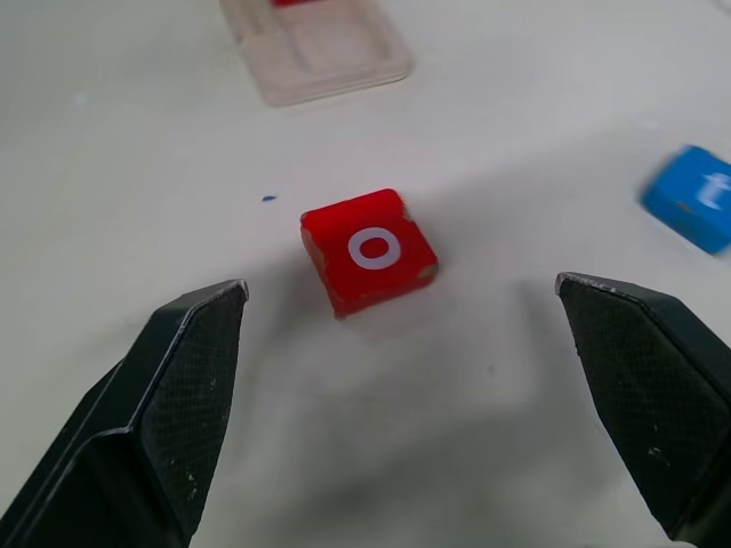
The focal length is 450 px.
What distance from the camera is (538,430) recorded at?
0.106 m

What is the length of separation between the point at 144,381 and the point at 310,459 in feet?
0.175

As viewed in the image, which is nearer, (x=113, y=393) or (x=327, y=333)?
(x=113, y=393)

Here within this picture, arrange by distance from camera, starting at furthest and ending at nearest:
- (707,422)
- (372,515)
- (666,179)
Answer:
1. (666,179)
2. (372,515)
3. (707,422)

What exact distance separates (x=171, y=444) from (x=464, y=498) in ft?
0.222

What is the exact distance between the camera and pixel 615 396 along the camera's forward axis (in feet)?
0.266

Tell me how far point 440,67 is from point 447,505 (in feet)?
0.495

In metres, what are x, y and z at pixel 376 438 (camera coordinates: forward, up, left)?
(0.107, -0.039, -0.004)

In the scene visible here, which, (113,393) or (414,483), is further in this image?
(414,483)

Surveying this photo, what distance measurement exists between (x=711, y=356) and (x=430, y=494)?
64 mm

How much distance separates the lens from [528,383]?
0.371ft

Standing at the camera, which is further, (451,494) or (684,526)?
(451,494)

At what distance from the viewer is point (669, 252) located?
0.138 m

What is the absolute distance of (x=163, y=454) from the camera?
0.202ft

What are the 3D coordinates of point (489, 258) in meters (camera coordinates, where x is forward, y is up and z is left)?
(0.131, 0.004, -0.038)

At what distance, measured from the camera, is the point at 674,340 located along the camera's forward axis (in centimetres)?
6.7

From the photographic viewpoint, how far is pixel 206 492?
0.074 meters

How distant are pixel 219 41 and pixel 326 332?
13.0 cm

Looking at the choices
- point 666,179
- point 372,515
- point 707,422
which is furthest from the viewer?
point 666,179

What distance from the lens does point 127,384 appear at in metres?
0.062

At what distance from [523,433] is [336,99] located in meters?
0.125

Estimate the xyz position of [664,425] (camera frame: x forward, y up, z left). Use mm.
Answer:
(68, -23, -47)

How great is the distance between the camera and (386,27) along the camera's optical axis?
0.186 meters
